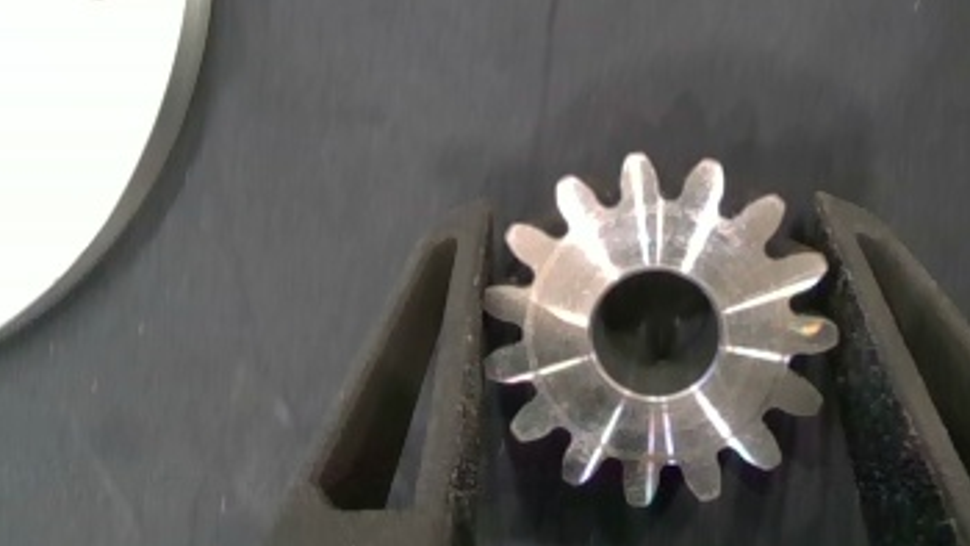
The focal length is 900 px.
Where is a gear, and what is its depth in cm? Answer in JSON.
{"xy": [666, 331], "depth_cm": 11.8}
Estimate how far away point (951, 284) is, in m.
0.124
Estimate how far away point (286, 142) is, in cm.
13.3
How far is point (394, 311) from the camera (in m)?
0.098
